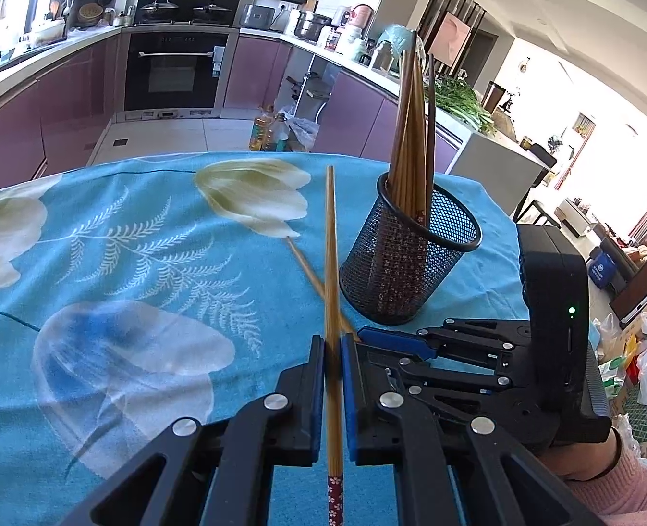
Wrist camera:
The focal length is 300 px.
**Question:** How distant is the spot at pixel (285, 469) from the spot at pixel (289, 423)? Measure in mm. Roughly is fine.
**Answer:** About 100 mm

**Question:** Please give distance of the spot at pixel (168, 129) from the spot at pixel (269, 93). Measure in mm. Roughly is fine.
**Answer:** About 838 mm

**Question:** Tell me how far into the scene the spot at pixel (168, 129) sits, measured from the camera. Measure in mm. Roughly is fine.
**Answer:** About 1795 mm

